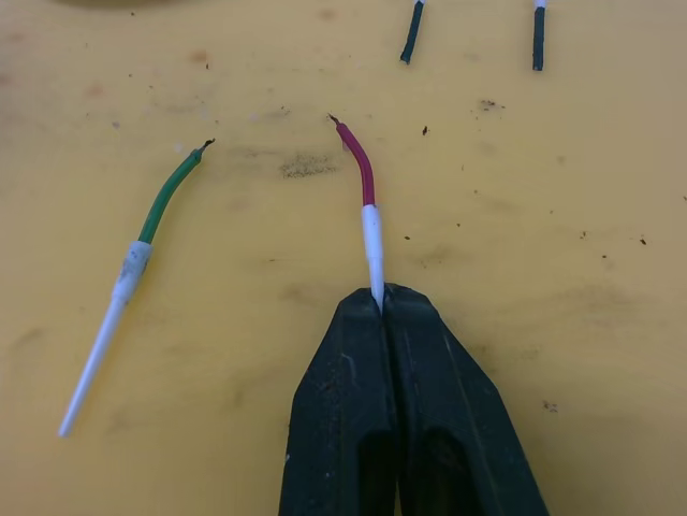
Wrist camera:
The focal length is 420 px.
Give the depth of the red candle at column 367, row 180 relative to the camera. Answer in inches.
Maybe 4.6 in.

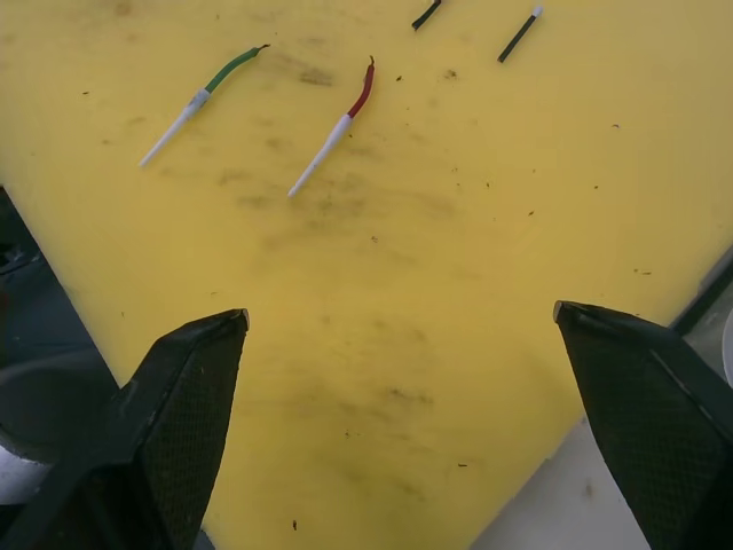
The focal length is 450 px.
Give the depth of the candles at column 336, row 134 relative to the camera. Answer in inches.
Maybe 7.4 in.

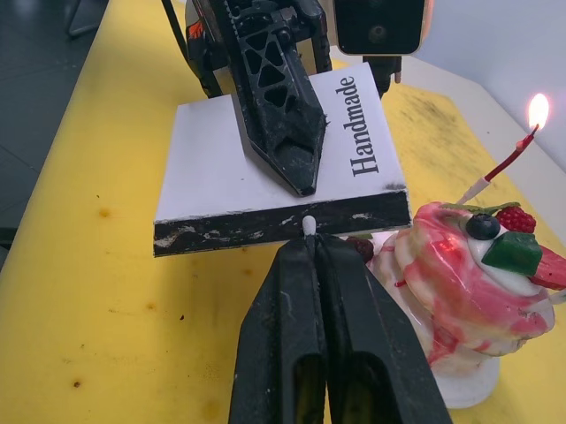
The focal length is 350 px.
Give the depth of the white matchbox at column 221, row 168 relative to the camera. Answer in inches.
Maybe 4.8 in.

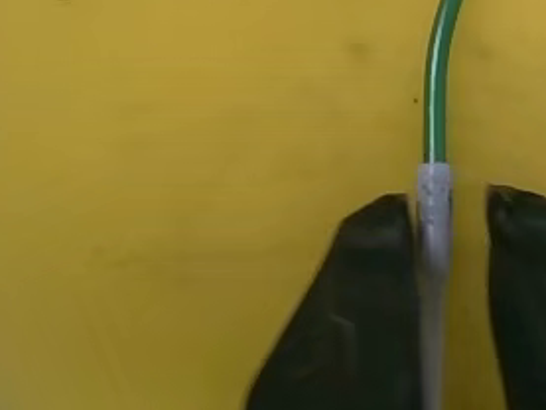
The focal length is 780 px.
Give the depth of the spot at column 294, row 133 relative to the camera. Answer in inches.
Maybe 4.2 in.

